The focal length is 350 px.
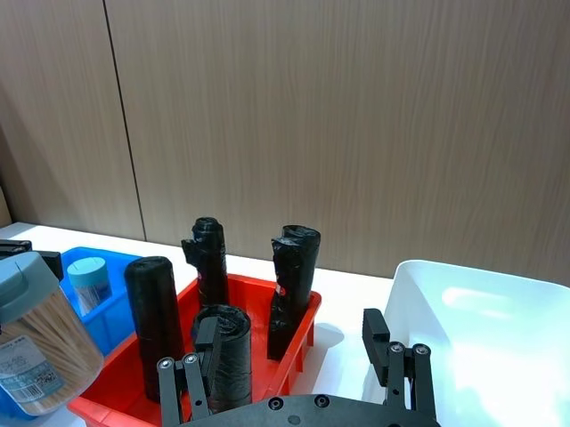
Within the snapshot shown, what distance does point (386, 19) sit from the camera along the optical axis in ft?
1.573

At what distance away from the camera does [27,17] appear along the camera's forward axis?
646mm

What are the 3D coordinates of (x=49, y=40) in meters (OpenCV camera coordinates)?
(-0.437, -0.325, 0.650)

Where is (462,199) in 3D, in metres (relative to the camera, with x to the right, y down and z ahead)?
(0.274, -0.022, 0.532)

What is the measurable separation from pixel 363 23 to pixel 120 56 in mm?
425

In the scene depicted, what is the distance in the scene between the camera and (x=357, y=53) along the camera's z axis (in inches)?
19.91

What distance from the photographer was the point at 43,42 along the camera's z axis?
0.655 meters

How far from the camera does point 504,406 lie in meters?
0.373

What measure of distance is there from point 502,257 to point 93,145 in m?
0.775

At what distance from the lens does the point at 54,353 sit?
0.191m

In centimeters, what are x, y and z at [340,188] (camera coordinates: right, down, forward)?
(9.6, -4.3, 58.5)

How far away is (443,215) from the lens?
1.803ft

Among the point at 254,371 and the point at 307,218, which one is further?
the point at 307,218

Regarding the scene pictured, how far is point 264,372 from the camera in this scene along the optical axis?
413 mm

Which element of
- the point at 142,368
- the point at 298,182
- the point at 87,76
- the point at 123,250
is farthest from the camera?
the point at 123,250

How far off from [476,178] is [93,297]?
58.1cm

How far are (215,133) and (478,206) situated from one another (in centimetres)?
44.4

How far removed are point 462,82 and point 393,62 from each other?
9.8cm

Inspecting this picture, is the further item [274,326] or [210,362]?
[274,326]

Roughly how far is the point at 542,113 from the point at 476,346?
319 millimetres

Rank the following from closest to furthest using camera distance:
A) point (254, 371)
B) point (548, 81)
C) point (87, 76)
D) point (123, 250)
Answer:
point (254, 371) → point (548, 81) → point (87, 76) → point (123, 250)

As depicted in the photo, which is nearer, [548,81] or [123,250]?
[548,81]

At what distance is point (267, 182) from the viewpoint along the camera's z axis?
62.2cm
